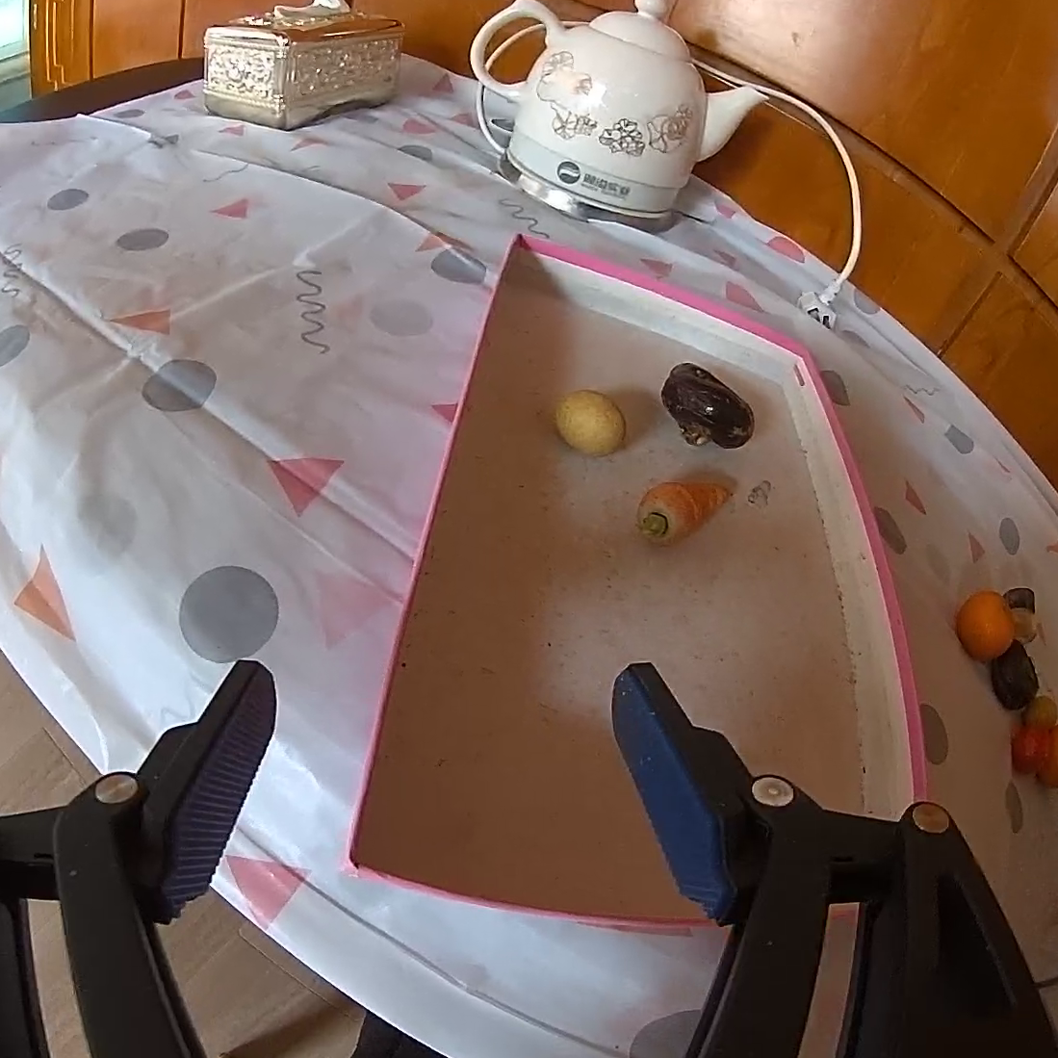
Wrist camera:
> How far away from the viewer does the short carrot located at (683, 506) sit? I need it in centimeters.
20cm
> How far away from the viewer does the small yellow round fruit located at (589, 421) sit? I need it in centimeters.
22cm
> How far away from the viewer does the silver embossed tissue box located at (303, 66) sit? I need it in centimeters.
39cm
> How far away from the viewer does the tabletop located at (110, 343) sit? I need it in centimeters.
22cm
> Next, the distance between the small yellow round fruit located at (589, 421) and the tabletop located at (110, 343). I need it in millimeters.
204mm
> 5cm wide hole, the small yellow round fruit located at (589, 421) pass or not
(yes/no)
yes
